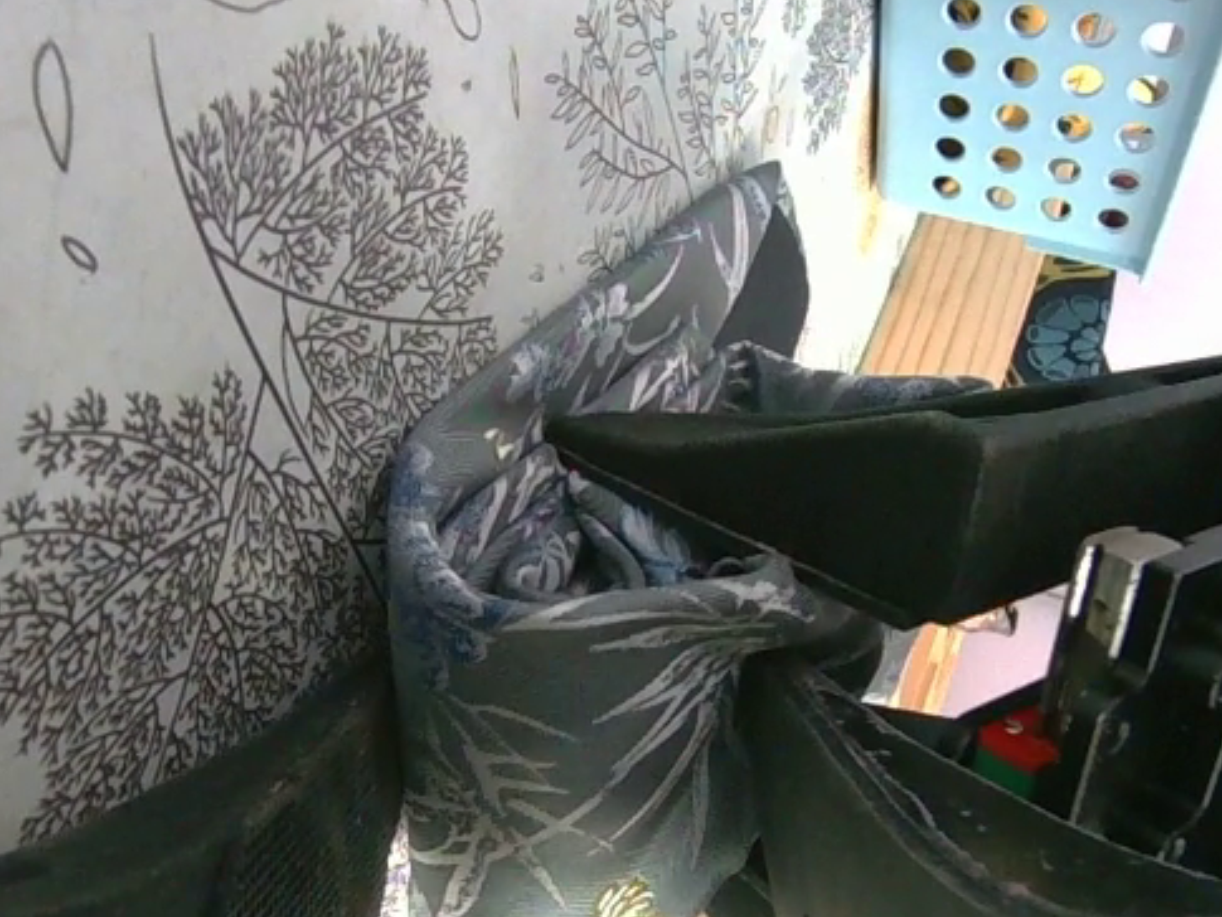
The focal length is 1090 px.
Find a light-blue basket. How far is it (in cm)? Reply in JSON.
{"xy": [1054, 13], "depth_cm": 25.8}
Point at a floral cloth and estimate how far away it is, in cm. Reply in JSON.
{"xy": [580, 633], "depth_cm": 12.0}
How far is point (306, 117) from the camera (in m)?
0.106
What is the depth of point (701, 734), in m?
0.134
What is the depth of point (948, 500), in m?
0.115
